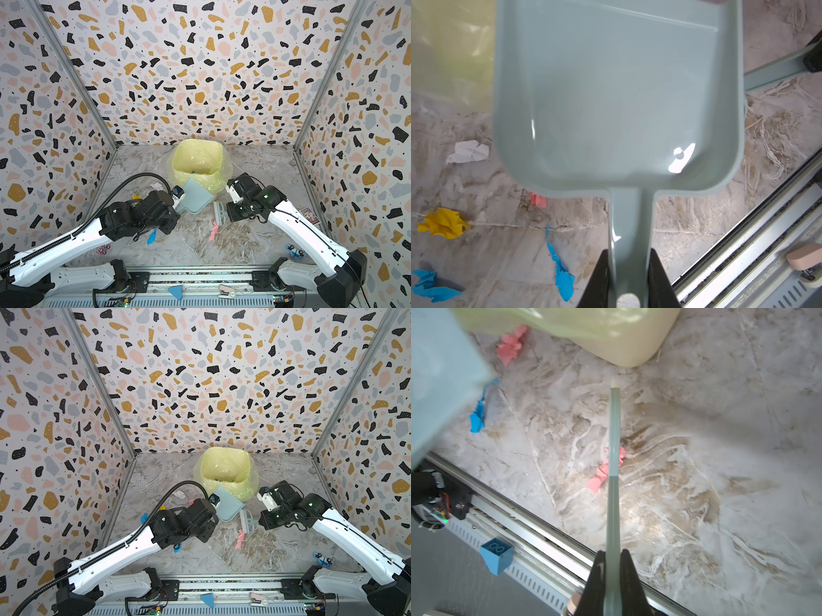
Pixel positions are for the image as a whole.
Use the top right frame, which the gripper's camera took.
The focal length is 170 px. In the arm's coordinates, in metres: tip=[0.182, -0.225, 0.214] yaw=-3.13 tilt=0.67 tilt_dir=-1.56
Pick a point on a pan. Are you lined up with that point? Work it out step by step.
Pan: pixel (617, 93)
Spot straight below the gripper: (624, 262)
Error right in the picture ≈ -0.004 m
Error up in the picture ≈ 0.088 m
Picture right, in the arm's axes = (cos(yaw), sin(yaw)) = (cos(-3.13), sin(-3.13)) = (-1.000, -0.012)
Picture up, in the arm's axes = (-sin(yaw), cos(yaw)) = (0.012, -1.000)
Move = error right × picture right + error up × picture up = -0.004 × (-1.000, -0.012) + 0.088 × (0.012, -1.000) = (0.005, -0.088) m
Target = tip + move = (0.182, -0.225) + (0.005, -0.088) = (0.187, -0.313) m
Distance to move = √(0.005² + (-0.088)²) = 0.088 m
Lined up (within 0.02 m)? 0.088 ≥ 0.02, so no
